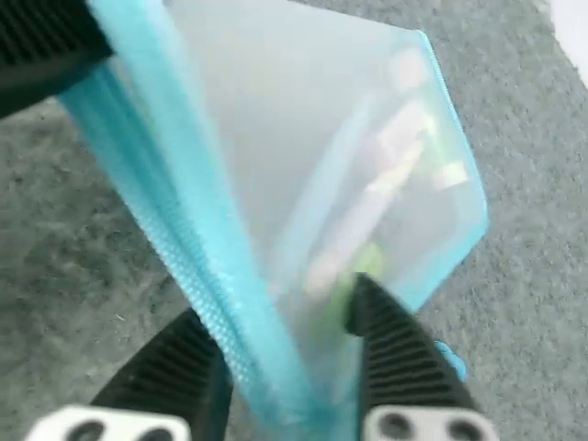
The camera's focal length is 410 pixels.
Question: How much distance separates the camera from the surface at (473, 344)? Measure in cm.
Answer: Estimated at 23.7 cm.

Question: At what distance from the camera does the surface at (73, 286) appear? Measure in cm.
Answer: Its depth is about 16.5 cm.

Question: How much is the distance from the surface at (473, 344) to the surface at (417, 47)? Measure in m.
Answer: I get 0.185 m.

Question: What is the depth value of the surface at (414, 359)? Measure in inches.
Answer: 3.7 in, roughly.

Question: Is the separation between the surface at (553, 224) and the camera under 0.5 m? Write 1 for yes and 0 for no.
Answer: 1

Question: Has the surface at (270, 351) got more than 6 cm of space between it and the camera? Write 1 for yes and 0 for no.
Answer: 1

